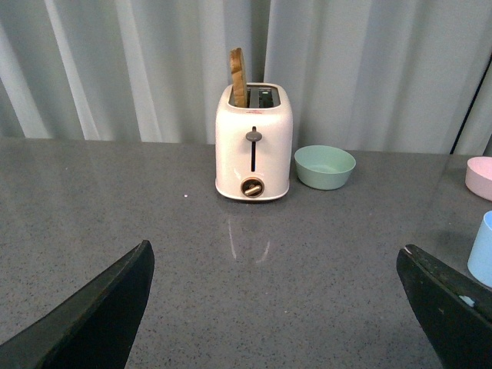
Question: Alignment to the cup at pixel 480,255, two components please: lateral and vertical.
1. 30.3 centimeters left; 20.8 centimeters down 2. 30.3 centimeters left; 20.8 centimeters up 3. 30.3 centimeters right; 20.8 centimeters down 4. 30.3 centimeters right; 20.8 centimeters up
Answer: 3

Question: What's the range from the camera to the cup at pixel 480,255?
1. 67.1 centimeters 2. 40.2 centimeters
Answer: 2

